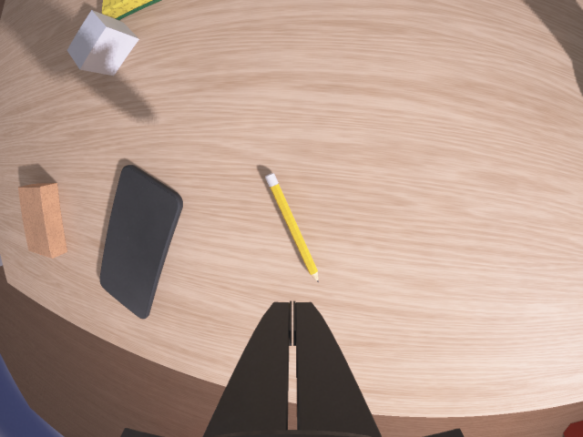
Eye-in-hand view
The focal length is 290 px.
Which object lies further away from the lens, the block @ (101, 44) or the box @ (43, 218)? box
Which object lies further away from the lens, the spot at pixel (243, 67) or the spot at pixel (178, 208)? spot at pixel (178, 208)
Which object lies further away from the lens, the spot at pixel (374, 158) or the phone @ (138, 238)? phone @ (138, 238)
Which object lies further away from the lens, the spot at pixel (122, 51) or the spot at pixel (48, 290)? spot at pixel (48, 290)
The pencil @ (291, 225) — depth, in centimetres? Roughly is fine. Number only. 22
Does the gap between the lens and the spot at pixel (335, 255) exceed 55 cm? No
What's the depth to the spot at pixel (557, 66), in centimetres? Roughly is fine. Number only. 15
